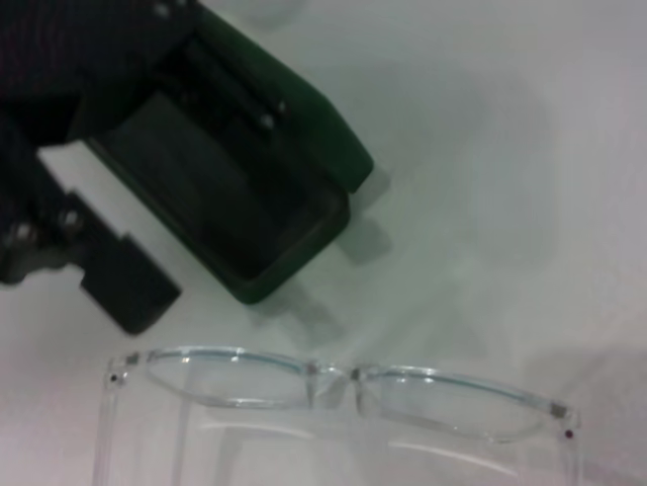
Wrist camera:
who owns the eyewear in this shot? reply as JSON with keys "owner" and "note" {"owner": null, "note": "can't tell who owns it from a photo"}
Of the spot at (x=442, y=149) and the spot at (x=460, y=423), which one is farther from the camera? The spot at (x=442, y=149)
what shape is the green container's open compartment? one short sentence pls It's roughly rectangular with rounded corners.
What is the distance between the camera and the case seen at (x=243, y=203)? 0.267m
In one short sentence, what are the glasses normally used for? They're worn over the eyes, usually to help someone see better.
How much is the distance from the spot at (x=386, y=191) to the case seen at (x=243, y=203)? 0.067m
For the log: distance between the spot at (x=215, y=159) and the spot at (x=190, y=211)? 0.028m
